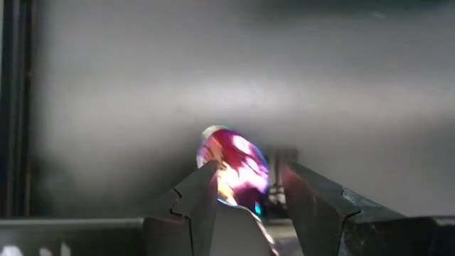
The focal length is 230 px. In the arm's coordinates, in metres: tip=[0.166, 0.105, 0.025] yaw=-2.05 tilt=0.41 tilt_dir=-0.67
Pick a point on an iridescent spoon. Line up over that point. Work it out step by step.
Iridescent spoon: pixel (234, 167)
Where the gripper would land: (245, 166)
Offset right in the picture ≈ -0.006 m
Offset up in the picture ≈ -0.001 m
Picture right, in the arm's axes = (cos(yaw), sin(yaw)) = (cos(-2.05), sin(-2.05)) = (-0.461, -0.887)
Picture up, in the arm's axes = (-sin(yaw), cos(yaw)) = (0.887, -0.461)
Move = offset right × picture right + offset up × picture up = -0.006 × (-0.461, -0.887) + (-0.001) × (0.887, -0.461) = (0.002, 0.006) m
New position = tip + move = (0.166, 0.105) + (0.002, 0.006) = (0.168, 0.111) m
Distance to move = √(0.002² + 0.006²) = 0.006 m
Lined up to begin with (within 0.02 m)? 0.006 < 0.02, so yes
